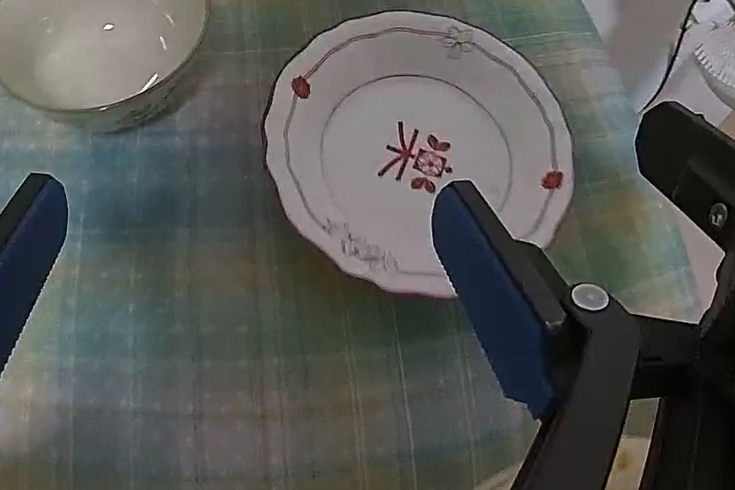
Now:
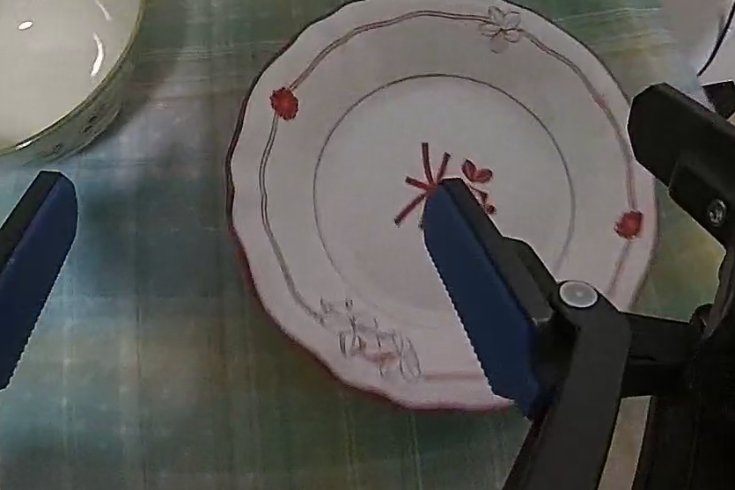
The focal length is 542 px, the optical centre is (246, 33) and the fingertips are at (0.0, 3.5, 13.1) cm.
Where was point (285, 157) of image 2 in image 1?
[302, 124]
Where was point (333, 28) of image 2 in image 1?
[334, 38]
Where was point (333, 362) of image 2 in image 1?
[336, 257]
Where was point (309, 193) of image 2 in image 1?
[318, 150]
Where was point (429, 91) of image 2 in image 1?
[405, 85]
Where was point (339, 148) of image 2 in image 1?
[339, 121]
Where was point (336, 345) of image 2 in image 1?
[339, 248]
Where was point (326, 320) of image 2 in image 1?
[331, 232]
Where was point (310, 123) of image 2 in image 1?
[318, 103]
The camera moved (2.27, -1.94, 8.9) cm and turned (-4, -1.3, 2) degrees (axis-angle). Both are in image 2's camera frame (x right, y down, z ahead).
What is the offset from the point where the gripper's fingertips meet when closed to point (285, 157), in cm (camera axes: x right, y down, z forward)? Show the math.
Same point in image 1: (302, 124)
Lens distortion: small
With the camera's turn undone = (302, 124) rotated by (4, 1.3, -2) degrees = (316, 83)
Shift in y = 83 - 157 = -74 px
Pixels from centre = 83 - 33 = 50 px
Depth = (focal length · move down - pixels from centre · move ahead) / shift = (542 · (-1.94) - 50 · 8.9) / (-74) = (-1051.48 - 445) / (-74) = -1496.48 / (-74) = 20.2 cm
Right of the camera = (x - centre x) · depth / focal length = (285 - 246) · 20.2 / 542 = 1.5 cm
Down from the camera = (y - centre y) · depth / focal length = (157 - 33) · 20.2 / 542 = 4.6 cm
From the fingertips = (right, down, depth) - fingertips = (1.5, 4.6, 20.2) - (0.0, 3.5, 13.1) = (1.5, 1.1, 7.1) cm
Would the fingertips close on that exact spot? no
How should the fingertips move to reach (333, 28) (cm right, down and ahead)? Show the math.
Same point in image 1: (334, 38)
Lens distortion: small
With the camera's turn undone = (334, 38) rotated by (4, 1.3, -2) degrees = (346, -3)
Shift in y = -3 - 28 = -31 px
Pixels from centre = -3 - 33 = -36 px
Depth = (focal length · move down - pixels from centre · move ahead) / shift = (542 · (-1.94) - (-36) · 8.9) / (-31) = (-1051.48 - (-320.4)) / (-31) = -731.08 / (-31) = 23.6 cm
Right of the camera = (x - centre x) · depth / focal length = (333 - 246) · 23.6 / 542 = 3.8 cm
Down from the camera = (y - centre y) · depth / focal length = (28 - 33) · 23.6 / 542 = -0.2 cm
From the fingertips = (right, down, depth) - fingertips = (3.8, -0.2, 23.6) - (0.0, 3.5, 13.1) = (3.8, -3.7, 10.5) cm
Would the fingertips close on that exact spot? no
